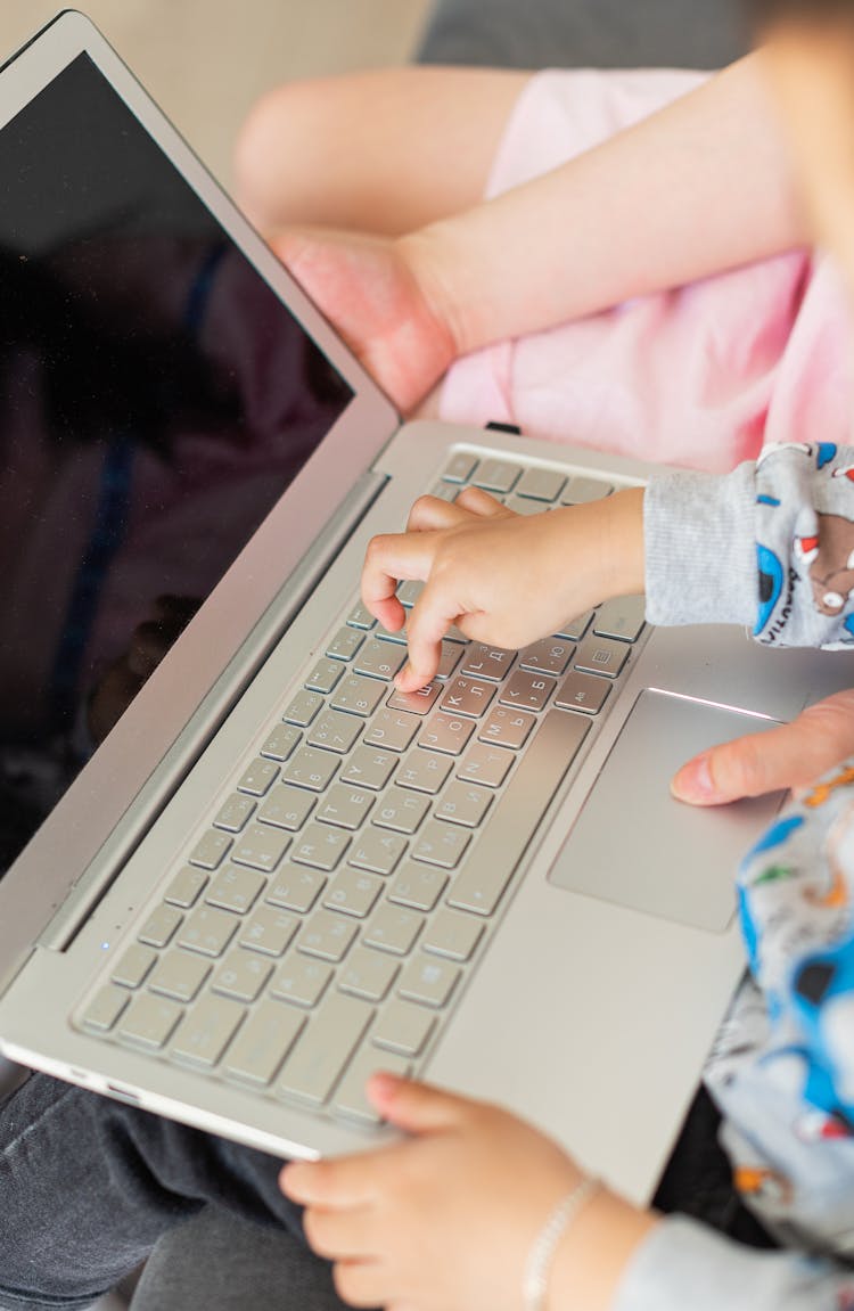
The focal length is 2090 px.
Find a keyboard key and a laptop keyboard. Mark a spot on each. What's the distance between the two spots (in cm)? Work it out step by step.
Keyboard key: pixel (519, 813), depth ~ 81.8 cm
Laptop keyboard: pixel (364, 844), depth ~ 81.3 cm
Gap across the image ~ 6.1 cm
Depth gap = 81.8 - 81.3 = 0.5 cm
Straight-line distance = sqrt(gap across the image**2 + depth gap**2) = sqrt(6.1**2 + 0.5**2) = 6.1 cm
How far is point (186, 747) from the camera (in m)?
0.860
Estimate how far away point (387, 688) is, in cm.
87.3
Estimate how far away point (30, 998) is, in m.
0.784
